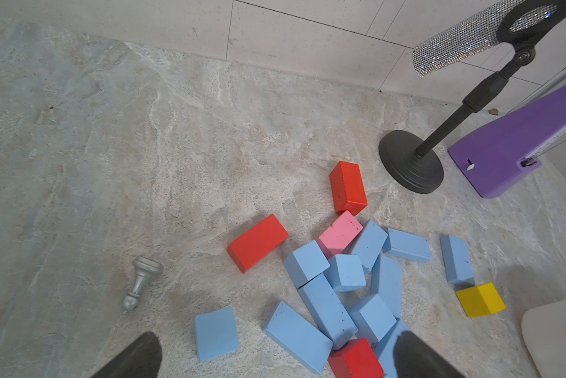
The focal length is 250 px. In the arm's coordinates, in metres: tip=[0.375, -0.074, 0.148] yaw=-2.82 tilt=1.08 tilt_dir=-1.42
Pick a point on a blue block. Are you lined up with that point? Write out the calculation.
Blue block: at (292, 332)
Going straight down, the gripper lands at: (229, 358)
Offset right in the image ≈ 0.050 m
Offset up in the image ≈ 0.018 m
Image right, in the arm's axes = (cos(yaw), sin(yaw)) = (cos(-2.82), sin(-2.82)) = (-0.949, -0.316)
Image up, in the arm's axes = (-sin(yaw), cos(yaw)) = (0.316, -0.949)
Move = offset right × image right + offset up × image up = 0.050 × (-0.949, -0.316) + 0.018 × (0.316, -0.949) = (-0.042, -0.033) m
Goal = tip + move = (0.375, -0.074) + (-0.042, -0.033) = (0.333, -0.107) m
Length of the move = √((-0.042)² + (-0.033)²) = 0.053 m
Lined up (within 0.02 m)? 0.053 ≥ 0.02, so no
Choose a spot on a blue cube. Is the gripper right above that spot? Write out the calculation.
Blue cube: at (216, 329)
Going straight down, the gripper lands at: (229, 358)
Offset right in the image ≈ -0.016 m
Offset up in the image ≈ 0.016 m
Image right, in the arm's axes = (cos(yaw), sin(yaw)) = (cos(-2.82), sin(-2.82)) = (-0.949, -0.316)
Image up, in the arm's axes = (-sin(yaw), cos(yaw)) = (0.316, -0.949)
Move = offset right × image right + offset up × image up = -0.016 × (-0.949, -0.316) + 0.016 × (0.316, -0.949) = (0.020, -0.010) m
Goal = tip + move = (0.375, -0.074) + (0.020, -0.010) = (0.395, -0.084) m
Length of the move = √(0.020² + (-0.010)²) = 0.022 m
Lined up (within 0.02 m)? 0.022 ≥ 0.02, so no
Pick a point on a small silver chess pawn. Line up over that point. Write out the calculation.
Small silver chess pawn: at (147, 269)
Going straight down, the gripper lands at: (229, 358)
Offset right in the image ≈ -0.073 m
Offset up in the image ≈ 0.055 m
Image right, in the arm's axes = (cos(yaw), sin(yaw)) = (cos(-2.82), sin(-2.82)) = (-0.949, -0.316)
Image up, in the arm's axes = (-sin(yaw), cos(yaw)) = (0.316, -0.949)
Move = offset right × image right + offset up × image up = -0.073 × (-0.949, -0.316) + 0.055 × (0.316, -0.949) = (0.087, -0.029) m
Goal = tip + move = (0.375, -0.074) + (0.087, -0.029) = (0.462, -0.103) m
Length of the move = √(0.087² + (-0.029)²) = 0.092 m
Already lined up (within 0.02 m)? 0.092 ≥ 0.02, so no
